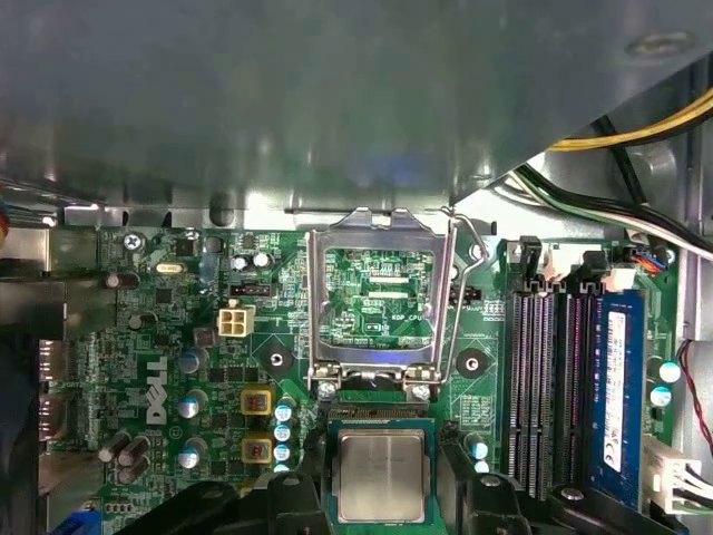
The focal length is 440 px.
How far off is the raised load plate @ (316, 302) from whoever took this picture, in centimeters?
Roughly 16.4 centimeters.

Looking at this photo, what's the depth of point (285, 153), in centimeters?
Roughly 8.7 centimeters.

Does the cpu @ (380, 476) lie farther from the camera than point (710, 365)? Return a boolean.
False

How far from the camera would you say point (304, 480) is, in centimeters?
Roughly 11.3 centimeters.

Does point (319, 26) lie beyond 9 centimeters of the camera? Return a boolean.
False

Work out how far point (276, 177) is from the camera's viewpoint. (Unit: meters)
Roughly 0.112 meters.

